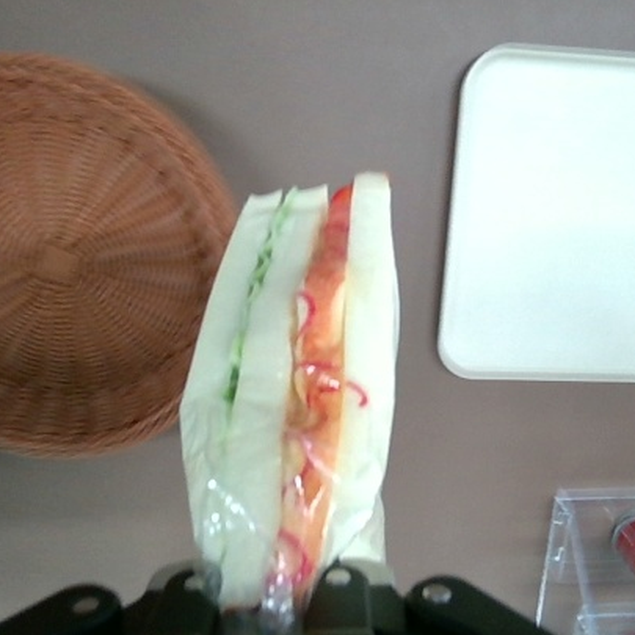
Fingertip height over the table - 0.355 metres
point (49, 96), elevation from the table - 0.040 metres
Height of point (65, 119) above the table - 0.018 metres
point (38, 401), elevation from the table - 0.019 metres
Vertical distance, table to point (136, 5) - 0.000 metres
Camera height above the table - 0.496 metres
